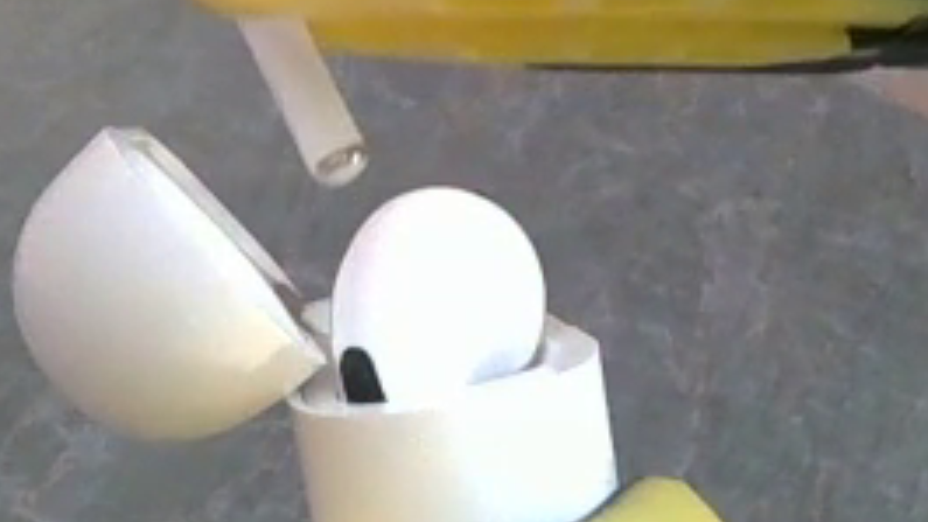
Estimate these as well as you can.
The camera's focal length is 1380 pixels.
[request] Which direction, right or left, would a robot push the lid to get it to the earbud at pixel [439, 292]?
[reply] Right.
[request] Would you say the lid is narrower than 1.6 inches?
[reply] Yes.
